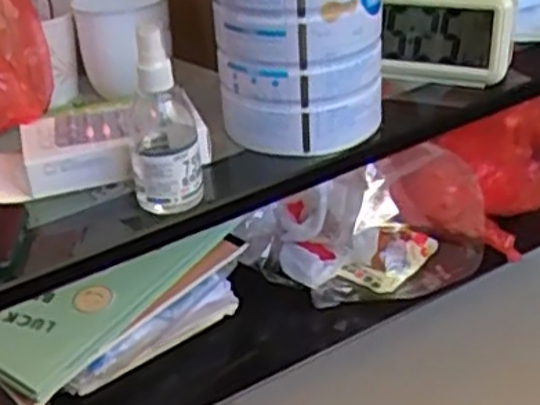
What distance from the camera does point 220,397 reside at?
0.750 metres

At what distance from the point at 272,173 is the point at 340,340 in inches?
9.95

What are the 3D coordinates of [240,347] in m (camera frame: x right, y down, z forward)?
(-0.028, 0.137, 0.764)

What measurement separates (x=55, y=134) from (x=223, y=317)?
27.0 cm

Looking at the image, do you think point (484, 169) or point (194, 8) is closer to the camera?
point (194, 8)

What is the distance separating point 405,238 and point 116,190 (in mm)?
310

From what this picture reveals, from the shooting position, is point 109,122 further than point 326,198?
No

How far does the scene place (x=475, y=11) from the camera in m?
0.561

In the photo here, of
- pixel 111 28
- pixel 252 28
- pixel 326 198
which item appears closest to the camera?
pixel 252 28

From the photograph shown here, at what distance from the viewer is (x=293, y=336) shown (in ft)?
2.547

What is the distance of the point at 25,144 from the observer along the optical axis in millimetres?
559

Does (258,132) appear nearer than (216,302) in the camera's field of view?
Yes

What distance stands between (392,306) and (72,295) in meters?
0.296

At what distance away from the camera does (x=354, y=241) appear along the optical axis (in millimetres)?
740

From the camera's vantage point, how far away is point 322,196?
0.740 meters

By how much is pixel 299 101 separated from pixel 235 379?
315mm

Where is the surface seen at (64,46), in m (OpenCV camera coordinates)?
(-0.173, -0.131, 0.658)

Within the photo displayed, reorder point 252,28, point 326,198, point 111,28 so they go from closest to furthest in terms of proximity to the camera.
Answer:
1. point 252,28
2. point 111,28
3. point 326,198

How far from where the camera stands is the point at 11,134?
1.915ft

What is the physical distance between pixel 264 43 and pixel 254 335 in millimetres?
333

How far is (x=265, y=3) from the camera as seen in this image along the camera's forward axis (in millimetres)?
489

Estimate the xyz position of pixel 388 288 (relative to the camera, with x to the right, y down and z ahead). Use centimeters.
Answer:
(11.0, 7.9, 75.7)

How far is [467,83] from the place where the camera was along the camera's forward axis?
2.100 feet
